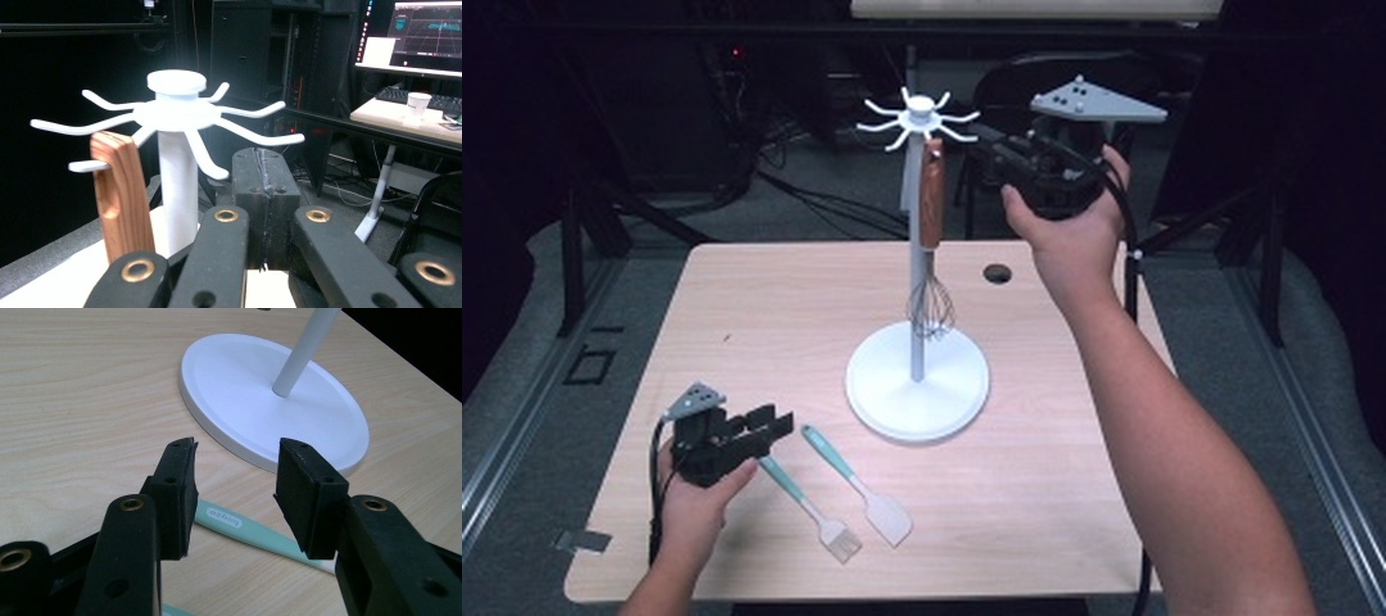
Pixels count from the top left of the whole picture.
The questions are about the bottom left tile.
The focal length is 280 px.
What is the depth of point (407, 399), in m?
0.41
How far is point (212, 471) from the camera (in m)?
0.21
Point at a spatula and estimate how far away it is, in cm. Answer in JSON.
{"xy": [249, 530], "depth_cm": 18.0}
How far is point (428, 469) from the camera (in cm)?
31.1
